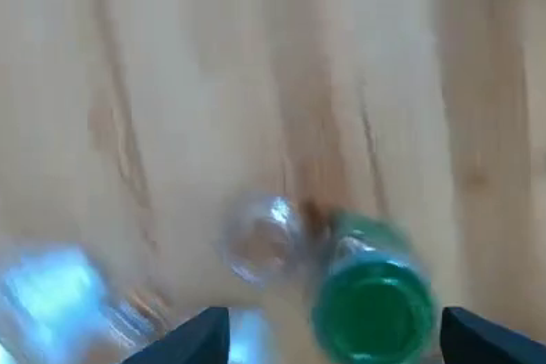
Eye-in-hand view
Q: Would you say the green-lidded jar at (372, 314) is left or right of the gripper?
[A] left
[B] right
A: B
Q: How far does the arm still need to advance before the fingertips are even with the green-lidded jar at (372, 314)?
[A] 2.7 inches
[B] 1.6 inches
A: B
